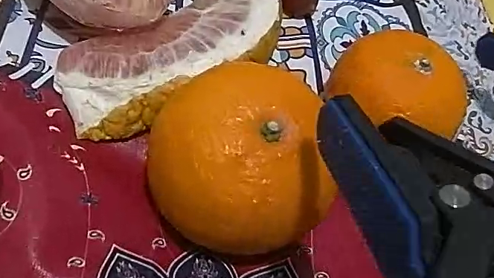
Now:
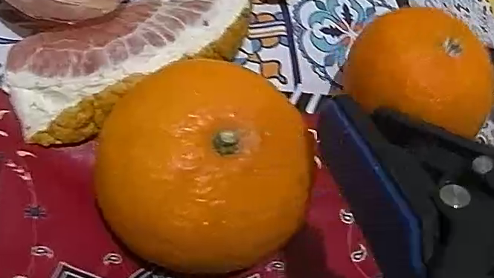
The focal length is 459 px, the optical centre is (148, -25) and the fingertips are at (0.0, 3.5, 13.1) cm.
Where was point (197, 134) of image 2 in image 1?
[246, 123]
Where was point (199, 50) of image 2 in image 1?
[237, 57]
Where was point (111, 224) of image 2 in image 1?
[161, 208]
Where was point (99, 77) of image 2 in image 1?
[148, 78]
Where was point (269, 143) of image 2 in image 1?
[306, 132]
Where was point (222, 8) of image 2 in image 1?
[256, 20]
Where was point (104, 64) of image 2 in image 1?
[152, 67]
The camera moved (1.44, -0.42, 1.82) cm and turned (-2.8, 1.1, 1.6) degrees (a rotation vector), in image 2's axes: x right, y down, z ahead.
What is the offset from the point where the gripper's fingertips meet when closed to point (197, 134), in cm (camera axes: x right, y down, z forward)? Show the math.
Same point in image 1: (246, 123)
Lens distortion: too large to triangulate
Depth ≈ 11.3 cm
Right of the camera ≈ 1.2 cm
Down from the camera ≈ 4.1 cm
Offset = (right, down, depth) - fingertips = (1.2, 4.1, 11.3) - (0.0, 3.5, 13.1) = (1.2, 0.6, -1.8) cm
Between the fingers? yes
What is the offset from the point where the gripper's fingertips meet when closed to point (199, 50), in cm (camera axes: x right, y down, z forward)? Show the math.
Same point in image 1: (237, 57)
Lens distortion: small
Corrected for the turn = (237, 57) rotated by (2.8, -1.1, -1.6) degrees = (229, 31)
Shift in x = 229 - 199 = 30 px
Pixels from centre = 229 - 148 = 81 px
Depth = (focal length · move right - pixels from centre · move ahead) / shift = (459 · 1.44 - 81 · 1.82) / 30 = (660.96 - 147.42) / 30 = 513.54 / 30 = 17.1 cm
Right of the camera = (x - centre x) · depth / focal length = (199 - 148) · 17.1 / 459 = 1.9 cm
Down from the camera = (y - centre y) · depth / focal length = (50 - (-25)) · 17.1 / 459 = 2.8 cm
Offset = (right, down, depth) - fingertips = (1.9, 2.8, 17.1) - (0.0, 3.5, 13.1) = (1.9, -0.7, 4.0) cm
Between the fingers? no
